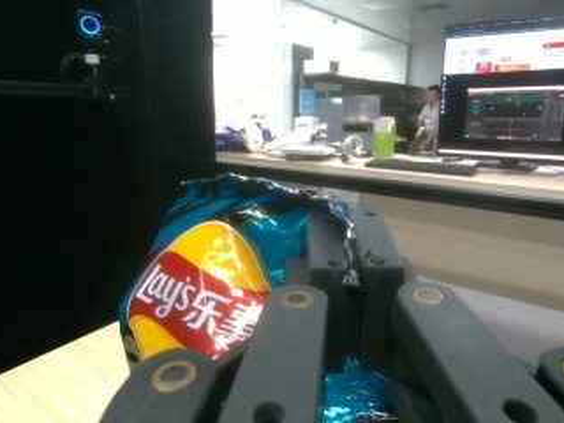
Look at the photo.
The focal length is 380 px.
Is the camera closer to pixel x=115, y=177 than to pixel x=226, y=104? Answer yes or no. yes
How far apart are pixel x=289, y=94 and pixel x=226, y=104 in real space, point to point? 2.49 m
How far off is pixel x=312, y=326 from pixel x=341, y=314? 0.02 m
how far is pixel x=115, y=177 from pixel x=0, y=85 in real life 0.42 m
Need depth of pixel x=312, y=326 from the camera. 0.06 m
